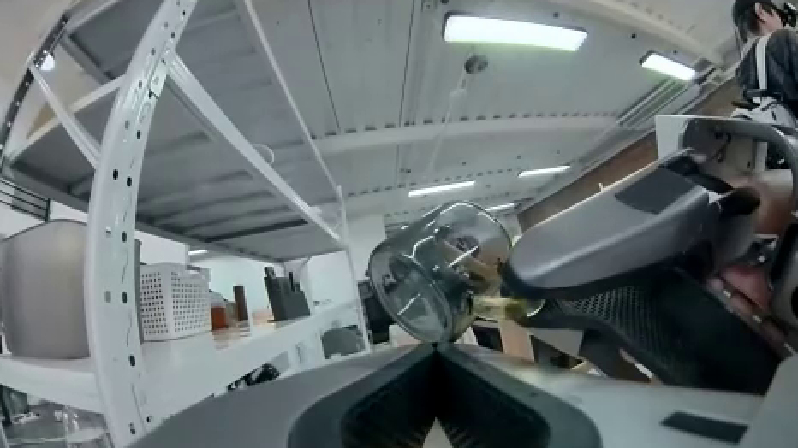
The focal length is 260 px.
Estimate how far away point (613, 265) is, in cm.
7.2
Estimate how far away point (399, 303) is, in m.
0.111
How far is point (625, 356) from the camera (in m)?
0.078
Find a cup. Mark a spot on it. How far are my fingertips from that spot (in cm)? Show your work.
Where the fingertips would meet: at (446, 336), depth ≈ 11.0 cm
Cup: at (434, 274), depth ≈ 9.4 cm
Forward = object depth − fingertip depth = 9.4 − 11.0 = -1.6 cm
Right of the fingertips ≈ -0.6 cm
Down from the fingertips ≈ -3.2 cm
Straight-line distance = √(forward² + right² + down²) = √((-1.6)² + (-0.6)² + (-3.2)²) = 3.6 cm
